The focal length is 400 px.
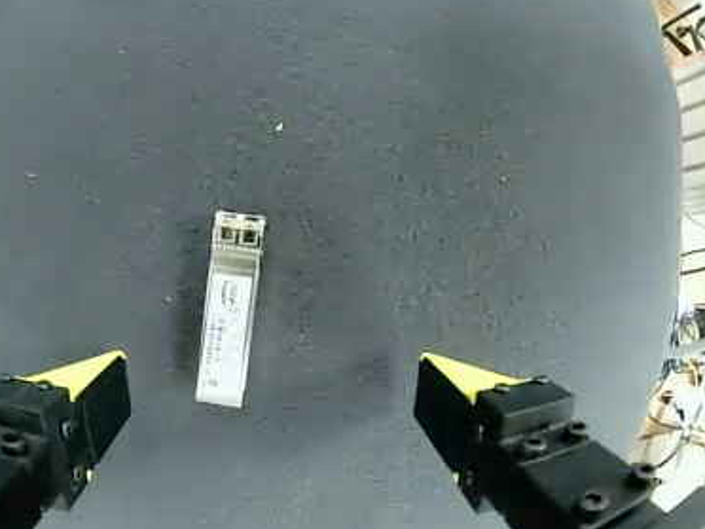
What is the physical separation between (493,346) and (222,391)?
88 millimetres

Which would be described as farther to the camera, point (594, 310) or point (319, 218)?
point (594, 310)

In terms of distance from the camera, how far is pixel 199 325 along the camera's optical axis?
111 mm

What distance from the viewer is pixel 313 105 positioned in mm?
116

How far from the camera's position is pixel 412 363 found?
0.404ft

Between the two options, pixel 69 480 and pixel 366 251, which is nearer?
pixel 69 480

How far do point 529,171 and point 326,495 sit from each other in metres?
0.130

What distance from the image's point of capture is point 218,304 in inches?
4.12

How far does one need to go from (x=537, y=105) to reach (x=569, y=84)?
25 millimetres

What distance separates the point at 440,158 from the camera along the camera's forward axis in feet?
0.407

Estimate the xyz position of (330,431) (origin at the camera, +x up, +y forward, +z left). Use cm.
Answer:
(-5.3, 11.9, 0.5)

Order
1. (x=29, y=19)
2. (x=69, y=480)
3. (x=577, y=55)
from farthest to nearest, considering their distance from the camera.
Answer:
(x=577, y=55) → (x=29, y=19) → (x=69, y=480)

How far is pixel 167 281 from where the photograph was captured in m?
0.109

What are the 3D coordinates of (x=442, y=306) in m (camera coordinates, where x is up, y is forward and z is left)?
(-0.014, 0.125, -0.029)

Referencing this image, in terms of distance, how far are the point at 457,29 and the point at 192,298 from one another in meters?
0.131

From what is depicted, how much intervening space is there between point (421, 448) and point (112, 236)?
12.2 cm

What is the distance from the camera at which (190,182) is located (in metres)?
0.109

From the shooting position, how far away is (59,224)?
0.101m

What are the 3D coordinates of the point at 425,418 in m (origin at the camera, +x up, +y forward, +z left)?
(-0.044, 0.109, -0.022)

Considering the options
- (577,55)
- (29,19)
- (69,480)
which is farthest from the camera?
(577,55)

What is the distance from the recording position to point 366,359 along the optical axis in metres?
0.120

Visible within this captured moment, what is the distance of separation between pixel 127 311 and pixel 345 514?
10.1 cm

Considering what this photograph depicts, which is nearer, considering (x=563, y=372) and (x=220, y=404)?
(x=220, y=404)
